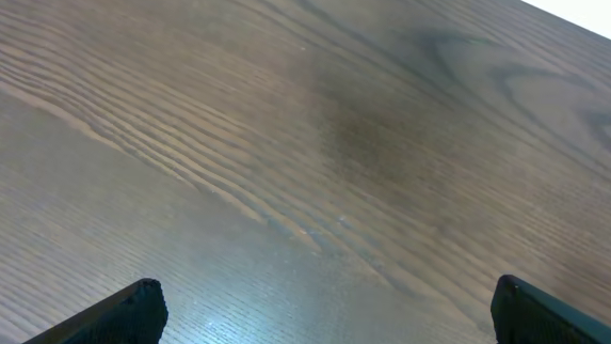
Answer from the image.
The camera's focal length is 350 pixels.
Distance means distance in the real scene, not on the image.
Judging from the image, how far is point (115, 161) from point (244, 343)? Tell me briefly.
The Euclidean distance from point (115, 161) to point (244, 343) measures 22 cm.

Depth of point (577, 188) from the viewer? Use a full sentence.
The distance from the camera to point (577, 188) comes out to 34 cm.

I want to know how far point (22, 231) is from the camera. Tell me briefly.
The z-distance from the camera to point (22, 231) is 34 cm.

